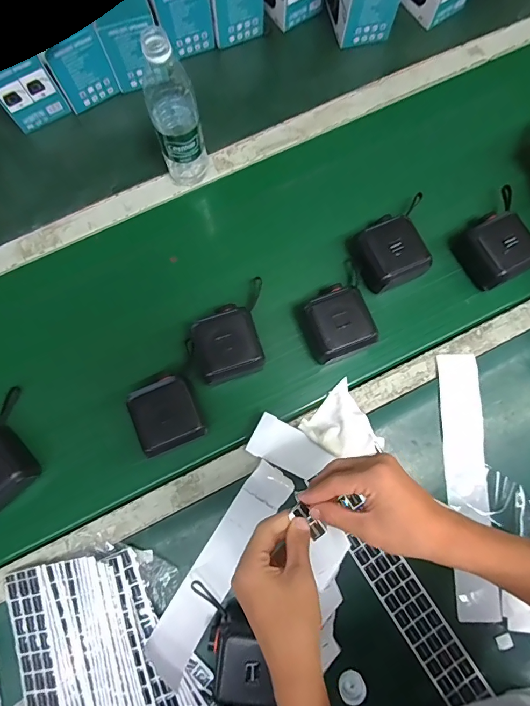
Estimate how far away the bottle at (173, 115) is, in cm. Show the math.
Edges: (149, 27), (195, 185)
True size ≈ 22.4 cm
Size in the image = √((195 - 149)² + (185 - 27)²) = 165 px
Focal length ≈ 400 px
Distance = focal length · true size / size in the image = 400 · 22.4 / 165 = 54.3 cm
